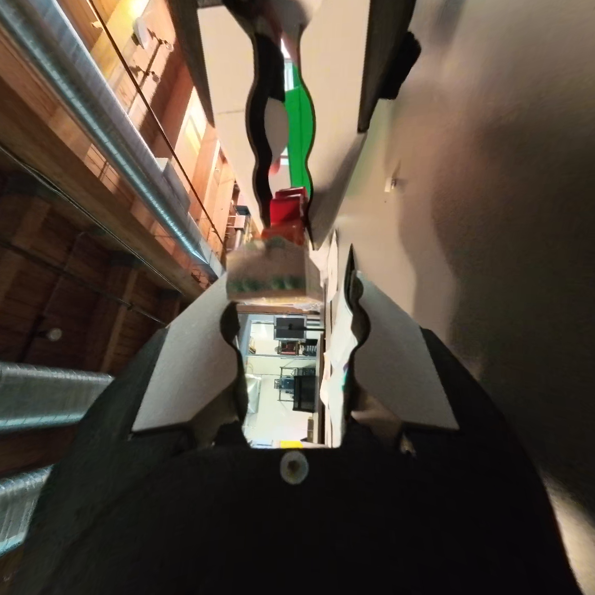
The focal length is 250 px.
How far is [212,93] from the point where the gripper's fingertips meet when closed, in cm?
9.6

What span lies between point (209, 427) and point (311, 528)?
34 mm

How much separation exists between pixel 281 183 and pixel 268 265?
1.910ft

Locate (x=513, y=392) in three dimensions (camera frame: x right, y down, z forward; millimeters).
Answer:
(59, 26, 68)

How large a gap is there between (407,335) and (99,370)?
12.144ft

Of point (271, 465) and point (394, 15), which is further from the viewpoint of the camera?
point (394, 15)

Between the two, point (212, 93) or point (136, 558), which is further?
point (212, 93)

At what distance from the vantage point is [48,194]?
2212 mm

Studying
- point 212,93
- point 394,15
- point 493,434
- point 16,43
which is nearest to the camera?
point 493,434

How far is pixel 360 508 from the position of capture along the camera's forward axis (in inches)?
1.76

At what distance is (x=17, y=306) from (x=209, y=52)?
3336 millimetres

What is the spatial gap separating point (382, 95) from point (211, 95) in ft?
0.260

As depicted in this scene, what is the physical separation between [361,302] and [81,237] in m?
3.809

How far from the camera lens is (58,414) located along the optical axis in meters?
2.060

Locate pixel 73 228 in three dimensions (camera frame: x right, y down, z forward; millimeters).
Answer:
(-2494, -773, 2785)

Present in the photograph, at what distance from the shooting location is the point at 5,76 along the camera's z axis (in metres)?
2.123

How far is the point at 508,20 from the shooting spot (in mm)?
75

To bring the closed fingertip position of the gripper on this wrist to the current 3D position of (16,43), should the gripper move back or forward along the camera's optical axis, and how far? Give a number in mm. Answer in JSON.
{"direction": "forward", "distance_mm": 1470}

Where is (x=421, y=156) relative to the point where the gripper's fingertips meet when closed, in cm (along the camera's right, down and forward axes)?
(6.5, -5.9, -2.1)

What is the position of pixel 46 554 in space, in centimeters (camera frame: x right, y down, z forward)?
(-4.3, 4.4, 4.3)

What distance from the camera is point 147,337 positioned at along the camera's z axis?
161.88 inches

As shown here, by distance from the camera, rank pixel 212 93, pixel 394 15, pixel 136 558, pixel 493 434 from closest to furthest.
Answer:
pixel 136 558, pixel 493 434, pixel 394 15, pixel 212 93

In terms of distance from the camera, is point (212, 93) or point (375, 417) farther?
point (212, 93)

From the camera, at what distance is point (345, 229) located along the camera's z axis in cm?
39.6

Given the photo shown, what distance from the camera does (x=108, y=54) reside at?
9.450ft

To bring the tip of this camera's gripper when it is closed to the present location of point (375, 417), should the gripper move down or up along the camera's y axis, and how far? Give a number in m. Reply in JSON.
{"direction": "down", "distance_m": 0.048}

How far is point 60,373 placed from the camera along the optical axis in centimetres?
207.6
